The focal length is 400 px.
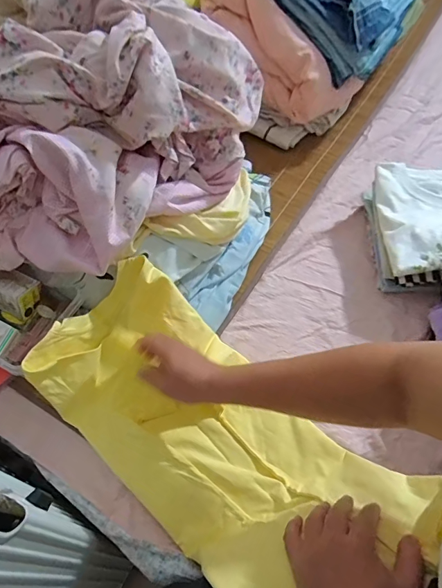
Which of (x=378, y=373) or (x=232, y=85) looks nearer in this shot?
(x=378, y=373)

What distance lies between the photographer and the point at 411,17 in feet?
3.427

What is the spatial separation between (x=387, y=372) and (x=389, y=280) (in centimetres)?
37.1

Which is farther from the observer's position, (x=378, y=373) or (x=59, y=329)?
(x=59, y=329)

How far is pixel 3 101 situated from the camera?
509 millimetres

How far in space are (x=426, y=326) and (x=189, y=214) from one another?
1.354 feet

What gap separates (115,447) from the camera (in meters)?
0.534

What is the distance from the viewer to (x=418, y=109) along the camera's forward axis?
39.78 inches

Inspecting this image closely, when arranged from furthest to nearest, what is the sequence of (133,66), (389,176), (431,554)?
(389,176) > (133,66) > (431,554)

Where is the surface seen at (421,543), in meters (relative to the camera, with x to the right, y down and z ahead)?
(0.183, 0.230, 0.352)

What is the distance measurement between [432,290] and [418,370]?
1.302ft

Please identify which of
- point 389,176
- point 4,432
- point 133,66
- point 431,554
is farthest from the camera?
point 389,176

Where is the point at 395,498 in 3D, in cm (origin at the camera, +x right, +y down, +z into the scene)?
(18.2, 21.7, 40.8)

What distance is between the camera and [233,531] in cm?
47.2

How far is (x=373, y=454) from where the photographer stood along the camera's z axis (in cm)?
54.4

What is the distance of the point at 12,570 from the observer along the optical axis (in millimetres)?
327

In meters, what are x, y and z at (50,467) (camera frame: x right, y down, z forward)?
(-0.250, 0.254, 0.533)

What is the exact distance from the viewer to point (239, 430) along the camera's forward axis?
556mm

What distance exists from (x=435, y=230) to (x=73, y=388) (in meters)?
0.598

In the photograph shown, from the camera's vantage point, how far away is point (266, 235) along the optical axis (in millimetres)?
780

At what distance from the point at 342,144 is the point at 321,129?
2.21 inches

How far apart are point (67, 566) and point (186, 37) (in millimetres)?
671

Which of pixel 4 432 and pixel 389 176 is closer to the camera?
pixel 4 432
